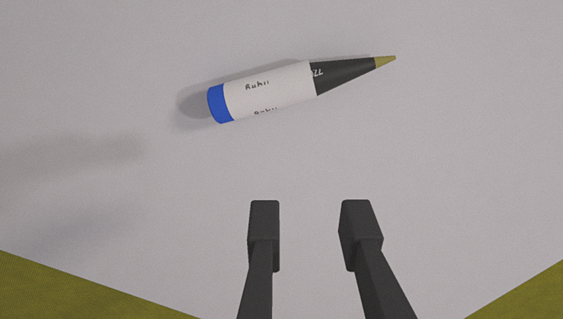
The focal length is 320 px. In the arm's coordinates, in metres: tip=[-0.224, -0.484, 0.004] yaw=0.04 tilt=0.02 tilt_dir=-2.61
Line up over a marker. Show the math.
Marker: pixel (285, 86)
Where the gripper would land: (298, 108)
Error right in the image ≈ -0.007 m
Error up in the image ≈ 0.018 m
Image right, in the arm's axes = (cos(yaw), sin(yaw)) = (cos(0.04), sin(0.04)) = (0.999, 0.040)
Image up, in the arm's axes = (-sin(yaw), cos(yaw)) = (-0.040, 0.999)
Move = error right × image right + error up × image up = -0.007 × (0.999, 0.040) + 0.018 × (-0.040, 0.999) = (-0.008, 0.018) m
Target = tip + move = (-0.224, -0.484) + (-0.008, 0.018) = (-0.232, -0.466) m
Length of the move = √((-0.008)² + 0.018²) = 0.01970 m
Lined up before the move (within 0.02 m)? 0.01970 < 0.02, so yes
